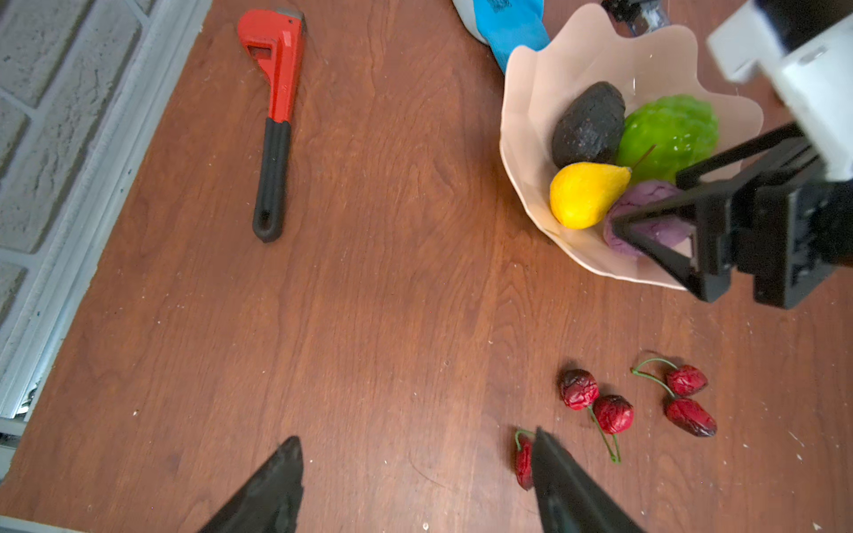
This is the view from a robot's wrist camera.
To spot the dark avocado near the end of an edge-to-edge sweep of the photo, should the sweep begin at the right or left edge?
Left.

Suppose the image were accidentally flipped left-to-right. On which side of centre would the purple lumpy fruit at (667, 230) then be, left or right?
Left.

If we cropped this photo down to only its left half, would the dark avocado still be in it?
No.

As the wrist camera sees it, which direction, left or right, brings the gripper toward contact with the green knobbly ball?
Right.

